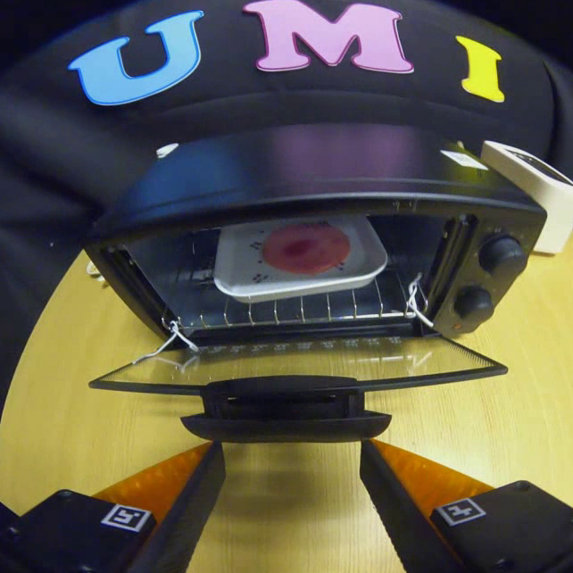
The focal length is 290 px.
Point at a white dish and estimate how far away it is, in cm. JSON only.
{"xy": [247, 278], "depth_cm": 25.8}
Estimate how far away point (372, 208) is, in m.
0.144
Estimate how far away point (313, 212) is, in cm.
14.8
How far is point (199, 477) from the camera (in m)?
0.108
